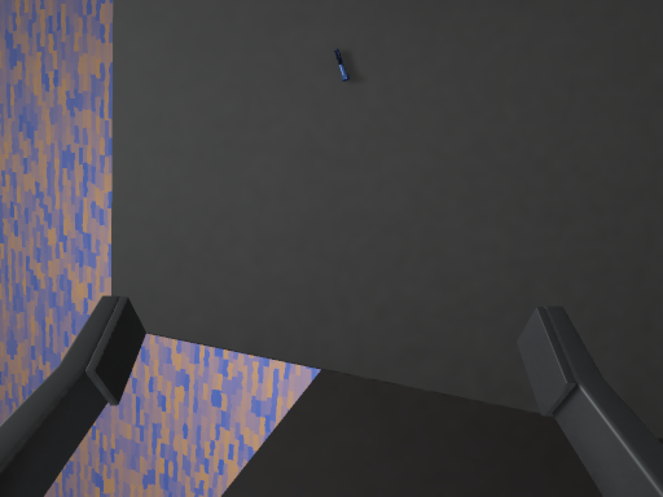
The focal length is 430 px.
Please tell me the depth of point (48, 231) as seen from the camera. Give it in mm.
1474 mm
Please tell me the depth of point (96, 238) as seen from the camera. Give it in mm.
1419 mm
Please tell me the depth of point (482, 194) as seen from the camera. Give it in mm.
251 mm
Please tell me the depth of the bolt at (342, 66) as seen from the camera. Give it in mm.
262 mm
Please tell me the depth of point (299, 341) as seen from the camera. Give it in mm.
296 mm
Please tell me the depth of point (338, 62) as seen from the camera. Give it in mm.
263 mm
